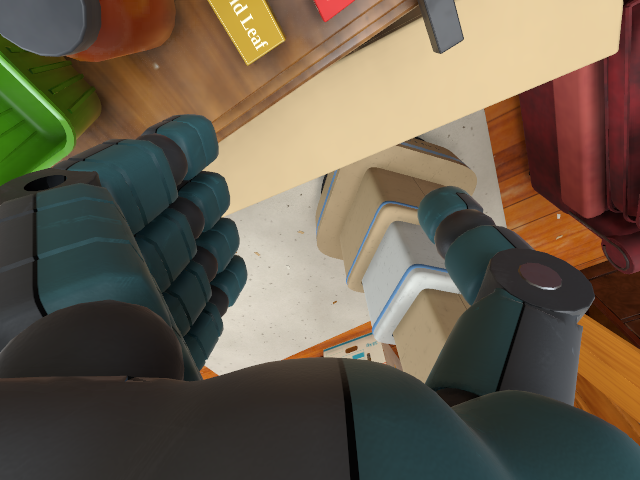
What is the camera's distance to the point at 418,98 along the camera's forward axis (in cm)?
52.6

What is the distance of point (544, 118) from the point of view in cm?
97.3

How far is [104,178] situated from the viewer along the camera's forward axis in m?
0.091

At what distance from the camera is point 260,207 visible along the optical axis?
1346 mm

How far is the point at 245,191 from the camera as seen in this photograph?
25.46 inches

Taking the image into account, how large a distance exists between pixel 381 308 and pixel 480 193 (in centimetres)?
86.5

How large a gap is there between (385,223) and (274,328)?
4.018 feet

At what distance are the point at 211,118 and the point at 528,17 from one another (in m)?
0.481

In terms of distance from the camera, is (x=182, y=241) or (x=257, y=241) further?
(x=257, y=241)

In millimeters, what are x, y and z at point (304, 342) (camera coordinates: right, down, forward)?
(-97, 642, 1932)

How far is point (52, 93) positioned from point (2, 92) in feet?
0.463

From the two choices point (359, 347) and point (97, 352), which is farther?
point (359, 347)

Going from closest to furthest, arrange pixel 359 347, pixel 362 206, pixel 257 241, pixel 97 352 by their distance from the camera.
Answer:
1. pixel 97 352
2. pixel 362 206
3. pixel 257 241
4. pixel 359 347

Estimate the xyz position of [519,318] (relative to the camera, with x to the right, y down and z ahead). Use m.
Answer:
(0.059, 0.023, 0.091)

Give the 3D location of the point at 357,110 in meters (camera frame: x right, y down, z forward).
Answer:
(0.066, -0.227, 0.541)

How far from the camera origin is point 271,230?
142.0 cm

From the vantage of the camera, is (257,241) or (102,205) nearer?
(102,205)

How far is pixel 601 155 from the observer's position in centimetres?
84.7

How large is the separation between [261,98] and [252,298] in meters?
1.408

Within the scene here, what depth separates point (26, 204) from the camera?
2.85 inches

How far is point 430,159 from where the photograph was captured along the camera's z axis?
3.415 ft

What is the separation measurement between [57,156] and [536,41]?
2.152 ft

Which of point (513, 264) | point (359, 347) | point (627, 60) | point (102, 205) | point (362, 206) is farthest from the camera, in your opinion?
point (359, 347)
